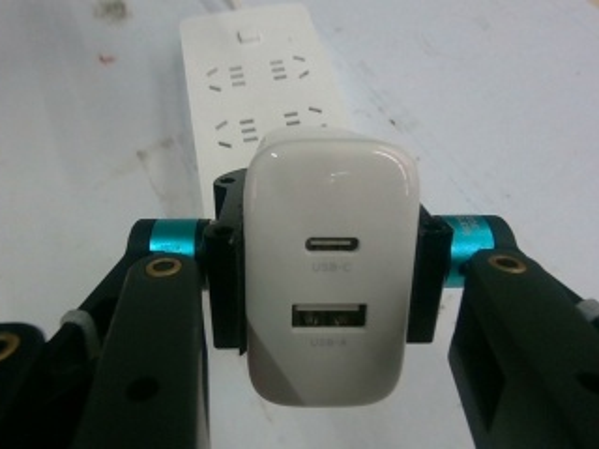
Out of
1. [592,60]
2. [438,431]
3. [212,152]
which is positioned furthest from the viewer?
[592,60]

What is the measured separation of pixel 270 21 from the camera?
0.263 meters

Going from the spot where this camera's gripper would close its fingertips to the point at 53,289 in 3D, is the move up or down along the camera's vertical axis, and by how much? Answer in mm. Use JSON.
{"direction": "down", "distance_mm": 28}

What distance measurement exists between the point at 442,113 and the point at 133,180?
7.96 inches

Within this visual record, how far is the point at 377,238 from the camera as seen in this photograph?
0.079 meters

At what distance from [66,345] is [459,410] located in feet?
0.596

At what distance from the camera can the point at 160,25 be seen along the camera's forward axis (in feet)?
0.993

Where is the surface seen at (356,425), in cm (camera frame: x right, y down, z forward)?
(2.6, 9.2, 18.6)

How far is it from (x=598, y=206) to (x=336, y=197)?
0.236 meters

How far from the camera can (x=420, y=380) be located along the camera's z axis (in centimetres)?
19.6

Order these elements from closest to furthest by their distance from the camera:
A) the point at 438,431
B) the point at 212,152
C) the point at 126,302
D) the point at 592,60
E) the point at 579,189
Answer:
the point at 126,302, the point at 438,431, the point at 212,152, the point at 579,189, the point at 592,60

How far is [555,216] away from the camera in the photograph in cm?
24.0

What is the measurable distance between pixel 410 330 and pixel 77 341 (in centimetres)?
6.7

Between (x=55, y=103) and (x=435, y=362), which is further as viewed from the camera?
(x=55, y=103)

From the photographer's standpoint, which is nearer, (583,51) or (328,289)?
(328,289)

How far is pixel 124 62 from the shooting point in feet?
0.931

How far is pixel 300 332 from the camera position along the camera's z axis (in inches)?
3.28

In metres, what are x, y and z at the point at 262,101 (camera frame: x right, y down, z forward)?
(-0.021, -0.070, 0.233)

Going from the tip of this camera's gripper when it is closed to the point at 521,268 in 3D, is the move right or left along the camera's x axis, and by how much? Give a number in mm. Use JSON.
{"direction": "right", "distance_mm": 38}

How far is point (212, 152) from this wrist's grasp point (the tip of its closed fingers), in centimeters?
12.4

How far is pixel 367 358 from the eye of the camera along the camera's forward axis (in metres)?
0.086

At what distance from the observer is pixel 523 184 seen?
0.249m

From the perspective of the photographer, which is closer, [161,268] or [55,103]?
[161,268]

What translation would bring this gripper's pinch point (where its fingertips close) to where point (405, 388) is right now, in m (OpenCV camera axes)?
(0.047, 0.071, 0.082)

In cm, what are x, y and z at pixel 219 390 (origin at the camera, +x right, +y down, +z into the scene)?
(-3.8, 7.8, 19.0)

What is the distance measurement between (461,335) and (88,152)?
0.245m

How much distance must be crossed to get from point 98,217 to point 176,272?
0.183 metres
